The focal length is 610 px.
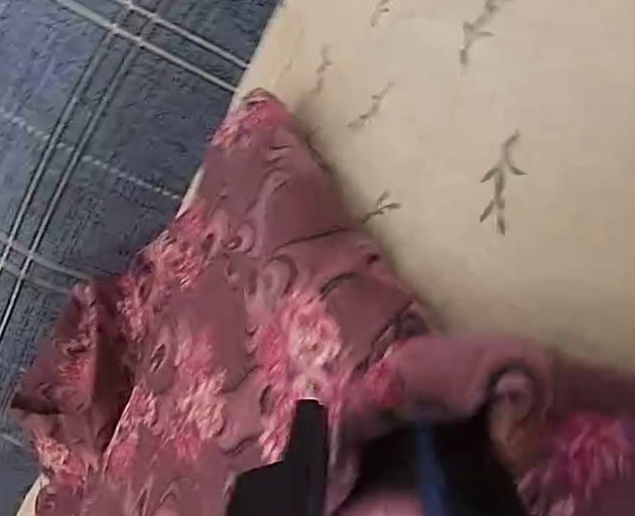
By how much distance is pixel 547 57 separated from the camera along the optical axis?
5.35 inches

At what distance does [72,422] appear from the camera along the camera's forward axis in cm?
33.3

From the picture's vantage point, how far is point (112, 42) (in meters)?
0.298

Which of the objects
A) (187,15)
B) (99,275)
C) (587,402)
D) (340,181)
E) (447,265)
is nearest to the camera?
(587,402)

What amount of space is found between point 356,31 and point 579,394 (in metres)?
0.173

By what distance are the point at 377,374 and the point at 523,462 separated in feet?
0.114

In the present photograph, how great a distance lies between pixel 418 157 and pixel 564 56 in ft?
0.171

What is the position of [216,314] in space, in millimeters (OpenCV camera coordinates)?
(-36, 20, 214)

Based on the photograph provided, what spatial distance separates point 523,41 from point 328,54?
0.112 metres

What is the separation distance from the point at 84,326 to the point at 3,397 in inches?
3.68

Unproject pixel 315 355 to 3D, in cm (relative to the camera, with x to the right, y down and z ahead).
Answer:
(-0.1, 2.4, 15.2)

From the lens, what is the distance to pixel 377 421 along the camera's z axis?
0.120 meters

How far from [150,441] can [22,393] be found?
0.198 m

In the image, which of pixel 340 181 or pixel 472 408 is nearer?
pixel 472 408

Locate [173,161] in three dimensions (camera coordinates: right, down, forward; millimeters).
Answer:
(-81, -54, 334)

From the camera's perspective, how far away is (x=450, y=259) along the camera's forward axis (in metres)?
0.144

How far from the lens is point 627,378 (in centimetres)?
9.6

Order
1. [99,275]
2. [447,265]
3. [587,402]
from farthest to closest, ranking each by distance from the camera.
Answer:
[99,275], [447,265], [587,402]

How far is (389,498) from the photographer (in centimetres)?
12.2

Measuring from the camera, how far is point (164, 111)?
319mm

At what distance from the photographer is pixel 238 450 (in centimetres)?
16.8

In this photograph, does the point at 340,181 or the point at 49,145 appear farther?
the point at 49,145
